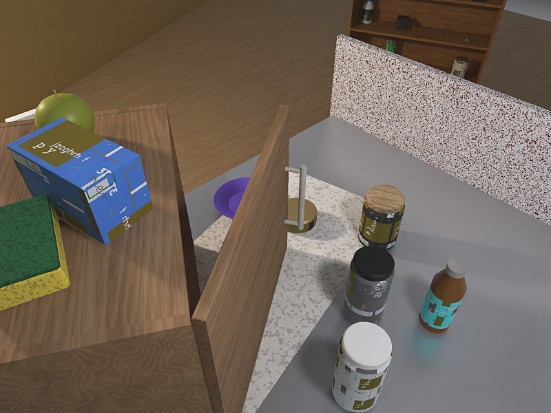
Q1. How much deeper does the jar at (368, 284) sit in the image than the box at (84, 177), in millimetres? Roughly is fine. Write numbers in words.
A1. two hundred fifty-six millimetres

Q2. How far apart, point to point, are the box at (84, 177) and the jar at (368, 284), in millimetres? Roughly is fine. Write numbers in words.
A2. four hundred forty-six millimetres

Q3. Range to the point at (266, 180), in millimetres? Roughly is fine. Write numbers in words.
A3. five hundred eighty-six millimetres

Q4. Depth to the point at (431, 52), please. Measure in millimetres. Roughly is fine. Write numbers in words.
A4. two thousand five hundred nine millimetres

